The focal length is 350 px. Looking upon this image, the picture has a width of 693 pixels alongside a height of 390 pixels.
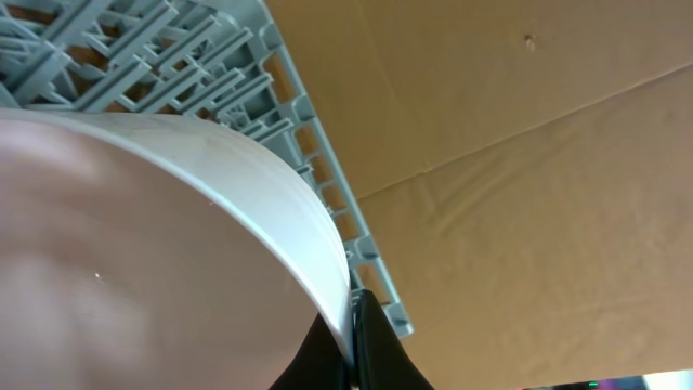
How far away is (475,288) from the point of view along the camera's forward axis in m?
0.580

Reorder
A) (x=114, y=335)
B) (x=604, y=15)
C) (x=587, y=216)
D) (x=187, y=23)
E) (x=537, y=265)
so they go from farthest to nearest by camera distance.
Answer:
(x=537, y=265)
(x=587, y=216)
(x=604, y=15)
(x=187, y=23)
(x=114, y=335)

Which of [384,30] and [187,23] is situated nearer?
[187,23]

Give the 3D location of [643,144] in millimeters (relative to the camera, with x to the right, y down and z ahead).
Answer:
(392, -64, 454)

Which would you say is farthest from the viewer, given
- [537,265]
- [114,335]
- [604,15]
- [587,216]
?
[537,265]

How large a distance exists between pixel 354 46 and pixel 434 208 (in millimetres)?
292

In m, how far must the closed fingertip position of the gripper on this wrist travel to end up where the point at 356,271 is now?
0.361

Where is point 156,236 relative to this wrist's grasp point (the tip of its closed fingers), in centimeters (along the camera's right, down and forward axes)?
(-7.4, -1.8, 4.3)

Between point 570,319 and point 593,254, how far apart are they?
0.112 m

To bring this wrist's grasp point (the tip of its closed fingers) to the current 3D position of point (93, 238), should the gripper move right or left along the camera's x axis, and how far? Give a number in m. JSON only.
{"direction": "left", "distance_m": 0.100}

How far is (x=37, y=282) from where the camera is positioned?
0.454 feet

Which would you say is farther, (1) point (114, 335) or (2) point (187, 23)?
(2) point (187, 23)

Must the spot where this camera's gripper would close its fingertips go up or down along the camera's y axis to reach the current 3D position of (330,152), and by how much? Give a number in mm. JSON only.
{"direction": "up", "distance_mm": 86}

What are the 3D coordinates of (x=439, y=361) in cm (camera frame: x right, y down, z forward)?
(17.4, 30.5, 63.5)

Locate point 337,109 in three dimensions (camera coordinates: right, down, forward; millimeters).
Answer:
(-10, -141, 596)

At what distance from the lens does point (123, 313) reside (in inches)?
5.85

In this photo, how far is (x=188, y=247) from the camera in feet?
0.454

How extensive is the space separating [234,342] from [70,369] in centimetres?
6.6

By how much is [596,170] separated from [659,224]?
10.8cm

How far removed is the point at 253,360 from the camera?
5.61 inches

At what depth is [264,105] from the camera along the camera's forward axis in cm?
44.2

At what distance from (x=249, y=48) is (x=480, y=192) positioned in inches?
15.30

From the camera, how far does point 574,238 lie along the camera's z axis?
51.0 centimetres

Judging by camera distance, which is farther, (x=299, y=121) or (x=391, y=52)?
(x=391, y=52)

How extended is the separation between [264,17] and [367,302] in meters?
0.423

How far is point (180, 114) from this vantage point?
36.7cm

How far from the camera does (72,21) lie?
26.5cm
